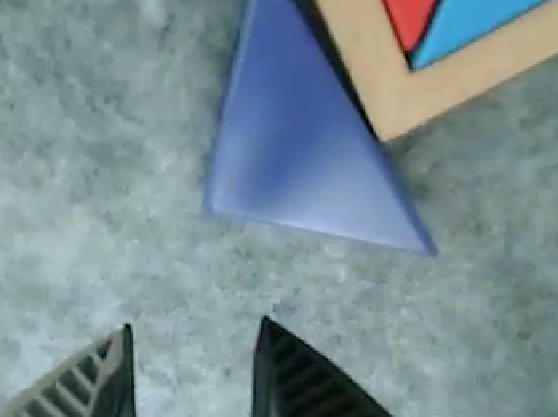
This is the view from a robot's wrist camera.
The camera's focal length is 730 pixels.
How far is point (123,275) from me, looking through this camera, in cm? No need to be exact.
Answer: 14
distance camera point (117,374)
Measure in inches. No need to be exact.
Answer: 4
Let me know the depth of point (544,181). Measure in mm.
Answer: 157
